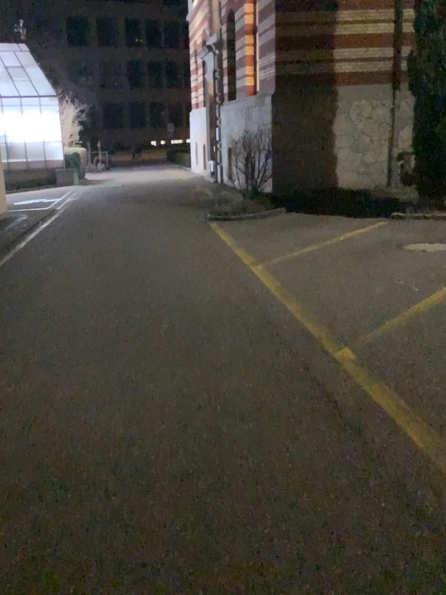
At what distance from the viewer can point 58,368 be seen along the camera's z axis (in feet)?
14.5

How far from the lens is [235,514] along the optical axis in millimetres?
2653

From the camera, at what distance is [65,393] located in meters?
3.99

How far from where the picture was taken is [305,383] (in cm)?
398

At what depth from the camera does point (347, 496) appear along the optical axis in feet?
9.04

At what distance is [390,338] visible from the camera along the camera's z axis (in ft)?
15.4

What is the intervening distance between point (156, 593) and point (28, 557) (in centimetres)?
55

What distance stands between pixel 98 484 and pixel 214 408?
3.12 ft

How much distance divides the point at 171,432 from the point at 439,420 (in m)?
1.39

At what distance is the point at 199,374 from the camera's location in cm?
422

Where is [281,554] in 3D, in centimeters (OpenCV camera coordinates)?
(21, 94, 240)

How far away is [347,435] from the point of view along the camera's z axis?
330cm

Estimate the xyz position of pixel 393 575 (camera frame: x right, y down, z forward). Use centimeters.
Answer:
(58, 95, 227)

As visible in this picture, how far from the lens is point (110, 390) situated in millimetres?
4022

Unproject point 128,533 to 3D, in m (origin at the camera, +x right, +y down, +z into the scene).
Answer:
(-0.37, 0.93, 2.56)
